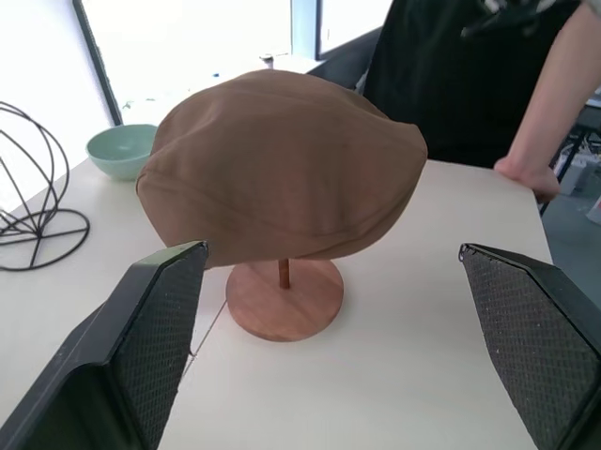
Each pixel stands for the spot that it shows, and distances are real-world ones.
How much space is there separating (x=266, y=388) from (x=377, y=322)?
0.141 meters

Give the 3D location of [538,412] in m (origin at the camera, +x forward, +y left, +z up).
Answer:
(0.071, -0.046, -0.037)

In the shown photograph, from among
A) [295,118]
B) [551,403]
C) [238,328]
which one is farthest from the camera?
[238,328]

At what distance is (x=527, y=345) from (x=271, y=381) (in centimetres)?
31.7

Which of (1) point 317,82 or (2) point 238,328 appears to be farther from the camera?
(2) point 238,328

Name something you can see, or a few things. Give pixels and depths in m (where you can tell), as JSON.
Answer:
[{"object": "teal bowl", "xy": [123, 151]}, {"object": "cap", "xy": [283, 169], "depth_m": 0.254}]

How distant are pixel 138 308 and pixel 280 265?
1.136 ft

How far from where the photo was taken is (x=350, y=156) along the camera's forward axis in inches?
10.23

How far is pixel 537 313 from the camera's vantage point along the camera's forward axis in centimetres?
7.2

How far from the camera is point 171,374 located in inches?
3.07

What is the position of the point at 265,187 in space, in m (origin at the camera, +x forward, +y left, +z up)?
(0.256, 0.024, 0.027)

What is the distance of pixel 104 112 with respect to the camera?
0.960 metres

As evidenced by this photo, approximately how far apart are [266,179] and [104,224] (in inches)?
15.58

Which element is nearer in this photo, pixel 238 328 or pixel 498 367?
pixel 498 367

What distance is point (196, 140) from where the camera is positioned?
0.253 meters

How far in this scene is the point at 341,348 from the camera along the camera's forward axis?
0.385 metres

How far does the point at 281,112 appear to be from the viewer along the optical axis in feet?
0.851

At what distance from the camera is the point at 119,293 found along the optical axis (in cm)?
6.9
